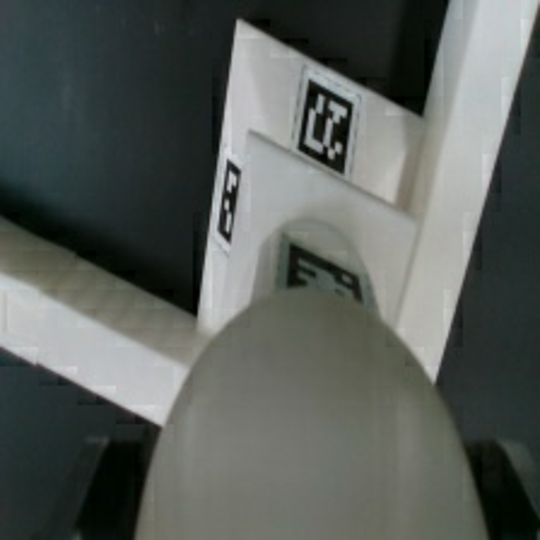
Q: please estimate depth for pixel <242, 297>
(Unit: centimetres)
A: 12.9
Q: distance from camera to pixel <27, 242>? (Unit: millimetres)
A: 188
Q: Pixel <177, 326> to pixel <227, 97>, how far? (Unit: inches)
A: 2.7
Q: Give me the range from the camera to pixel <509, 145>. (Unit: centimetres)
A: 17.7
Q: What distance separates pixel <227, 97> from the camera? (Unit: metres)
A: 0.170
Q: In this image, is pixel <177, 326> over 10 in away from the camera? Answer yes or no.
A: No
